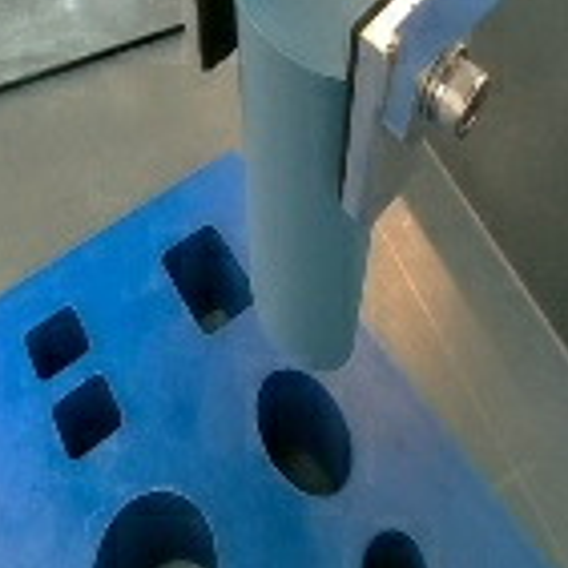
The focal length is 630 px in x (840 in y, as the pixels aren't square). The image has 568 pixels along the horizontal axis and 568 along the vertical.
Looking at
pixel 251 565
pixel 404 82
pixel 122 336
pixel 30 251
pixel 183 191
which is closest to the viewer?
pixel 404 82

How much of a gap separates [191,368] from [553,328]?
0.629ft

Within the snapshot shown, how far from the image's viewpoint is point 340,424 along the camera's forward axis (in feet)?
0.842

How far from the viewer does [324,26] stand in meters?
0.130

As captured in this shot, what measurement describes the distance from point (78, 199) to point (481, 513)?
0.867 feet

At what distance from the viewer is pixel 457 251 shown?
1.171 feet

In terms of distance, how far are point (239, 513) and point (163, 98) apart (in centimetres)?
25.6

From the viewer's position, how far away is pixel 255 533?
0.229 meters

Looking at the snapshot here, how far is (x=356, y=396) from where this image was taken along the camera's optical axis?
255 millimetres

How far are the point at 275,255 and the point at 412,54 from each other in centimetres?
6.9

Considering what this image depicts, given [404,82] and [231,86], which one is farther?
[231,86]

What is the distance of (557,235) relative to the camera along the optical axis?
1.060 ft

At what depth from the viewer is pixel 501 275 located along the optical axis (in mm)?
348

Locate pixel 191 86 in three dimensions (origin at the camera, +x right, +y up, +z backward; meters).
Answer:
(-0.064, 0.103, -0.427)

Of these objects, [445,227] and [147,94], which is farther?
[147,94]

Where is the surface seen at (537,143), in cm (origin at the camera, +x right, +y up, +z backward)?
(13.2, 5.5, -32.6)

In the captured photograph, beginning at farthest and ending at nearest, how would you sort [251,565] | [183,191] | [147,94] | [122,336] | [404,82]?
[147,94]
[183,191]
[122,336]
[251,565]
[404,82]

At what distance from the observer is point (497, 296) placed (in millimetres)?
342

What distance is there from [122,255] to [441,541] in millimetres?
164

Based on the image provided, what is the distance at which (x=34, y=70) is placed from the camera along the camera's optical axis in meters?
0.430

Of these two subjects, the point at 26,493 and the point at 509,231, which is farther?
the point at 509,231

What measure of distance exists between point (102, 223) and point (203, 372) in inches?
5.55

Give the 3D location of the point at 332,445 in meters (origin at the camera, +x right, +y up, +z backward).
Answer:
(0.021, -0.051, -0.273)
